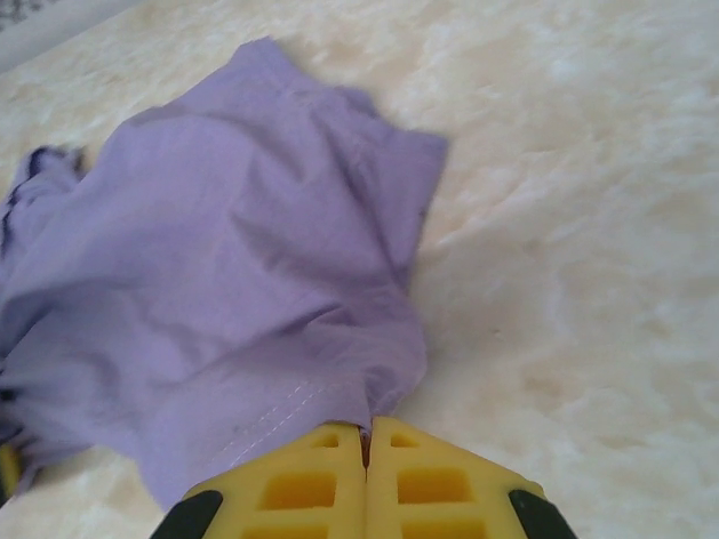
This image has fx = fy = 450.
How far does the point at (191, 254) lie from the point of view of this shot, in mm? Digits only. 333
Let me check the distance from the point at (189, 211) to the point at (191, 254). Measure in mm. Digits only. 34
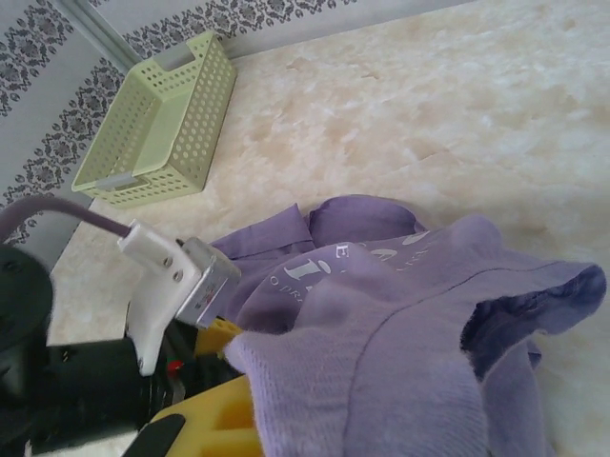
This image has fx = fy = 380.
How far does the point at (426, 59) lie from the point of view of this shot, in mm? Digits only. 481
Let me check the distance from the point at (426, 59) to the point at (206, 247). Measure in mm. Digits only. 410
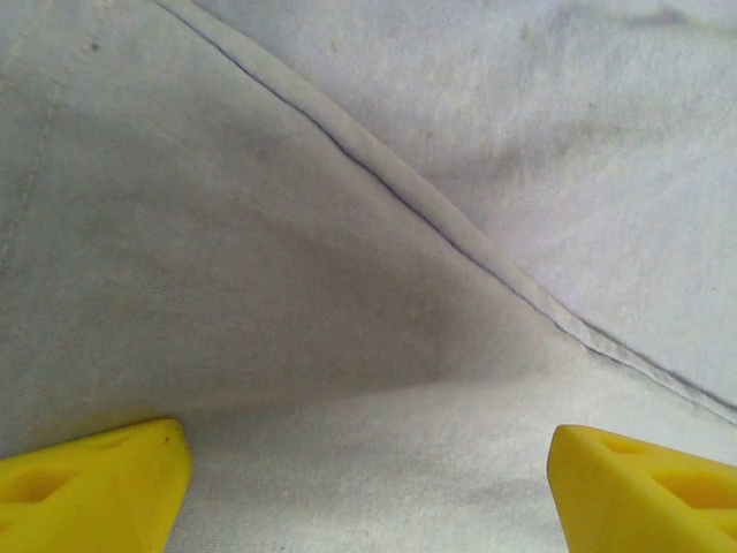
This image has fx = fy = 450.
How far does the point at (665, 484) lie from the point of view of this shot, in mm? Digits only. 71
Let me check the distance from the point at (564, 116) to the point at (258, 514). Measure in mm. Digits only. 144
